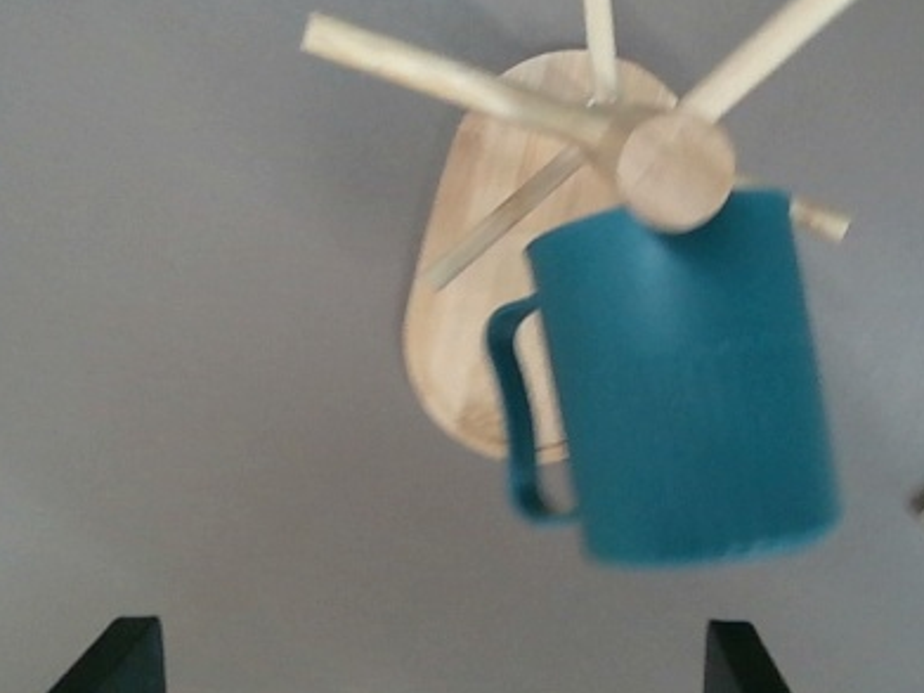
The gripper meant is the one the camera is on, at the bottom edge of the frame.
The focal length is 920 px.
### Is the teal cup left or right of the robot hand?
Compared with the jaws, the teal cup is off to the right.

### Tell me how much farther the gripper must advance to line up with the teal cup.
The approach depth from the fingertips to the teal cup is about 81 millimeters.

